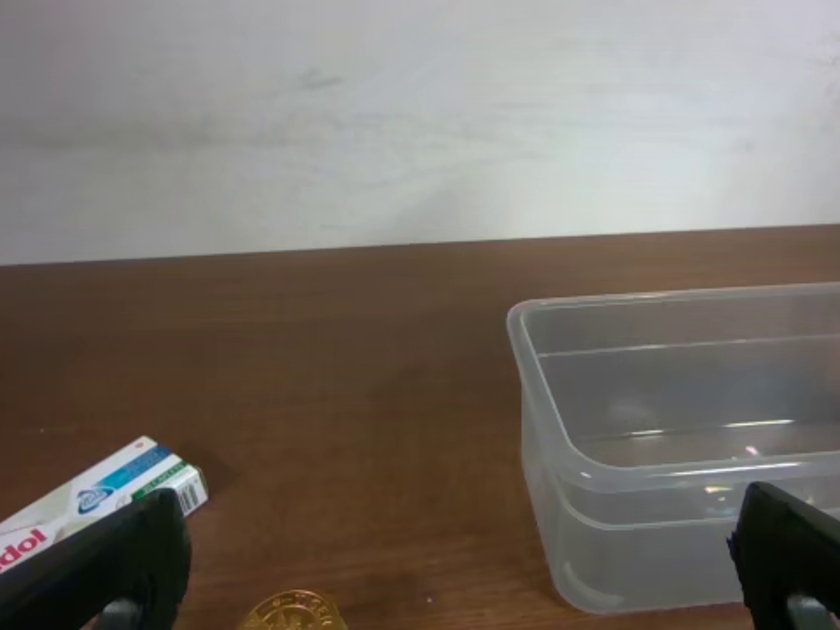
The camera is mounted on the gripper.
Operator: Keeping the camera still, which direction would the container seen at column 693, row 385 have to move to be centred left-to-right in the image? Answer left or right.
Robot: Left.
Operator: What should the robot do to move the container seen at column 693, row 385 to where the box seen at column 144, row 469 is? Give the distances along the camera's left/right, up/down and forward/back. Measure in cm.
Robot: Left 31.0 centimeters, down 4.0 centimeters and back 4.3 centimeters.
